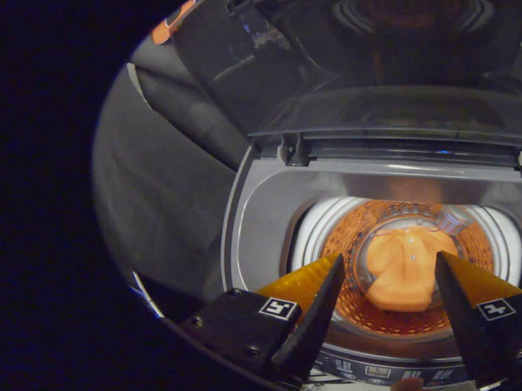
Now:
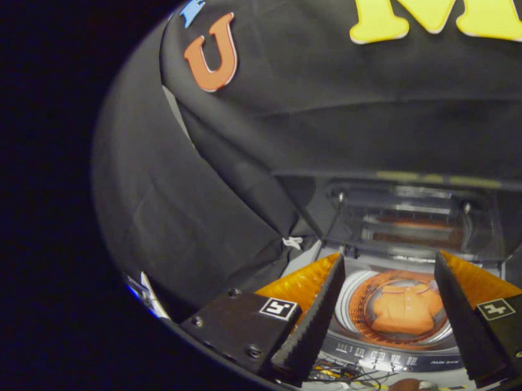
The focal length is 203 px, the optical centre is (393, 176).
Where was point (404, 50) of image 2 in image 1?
out of view
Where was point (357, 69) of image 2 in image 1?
out of view
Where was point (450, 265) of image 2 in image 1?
on the gripper
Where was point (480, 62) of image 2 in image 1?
out of view
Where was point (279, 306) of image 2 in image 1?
on the gripper
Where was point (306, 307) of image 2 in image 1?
on the gripper
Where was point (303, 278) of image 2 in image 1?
on the gripper
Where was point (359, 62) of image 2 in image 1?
out of view
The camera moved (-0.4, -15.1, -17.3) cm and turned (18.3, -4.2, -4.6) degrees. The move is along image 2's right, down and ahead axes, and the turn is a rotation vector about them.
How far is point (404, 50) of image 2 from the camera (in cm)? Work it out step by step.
Match in image 1: out of view, so can't triangulate
Depth by eye: about 34.1 cm
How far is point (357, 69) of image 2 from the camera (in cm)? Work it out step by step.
Match in image 1: out of view, so can't triangulate
Depth by eye: about 39.1 cm
